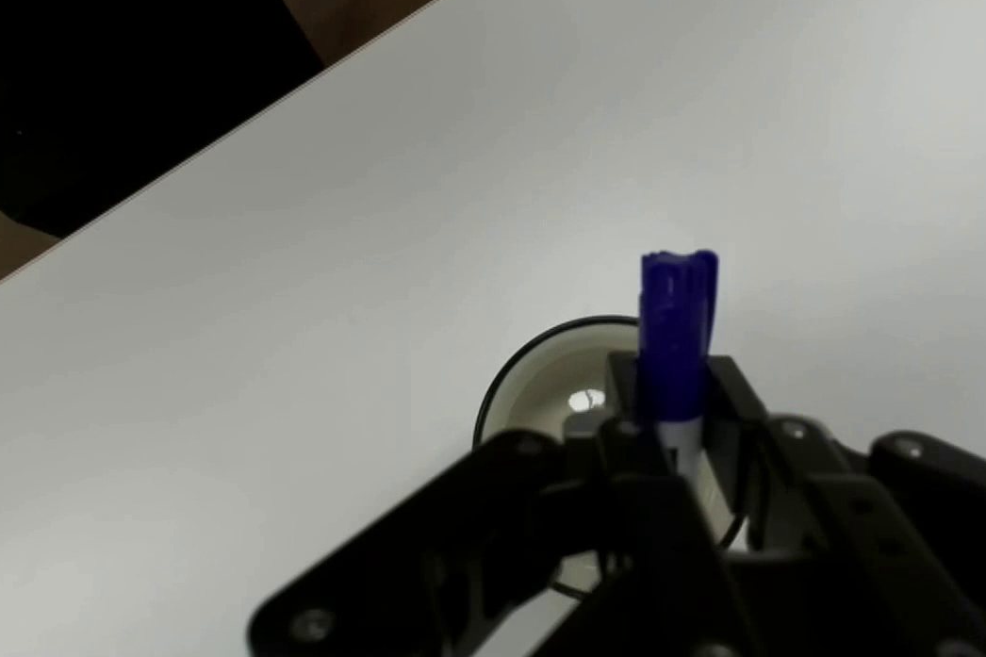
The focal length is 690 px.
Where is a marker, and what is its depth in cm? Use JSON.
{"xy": [679, 290], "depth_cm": 15.0}
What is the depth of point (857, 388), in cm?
32.5
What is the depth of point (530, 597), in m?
0.12
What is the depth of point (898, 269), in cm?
33.4
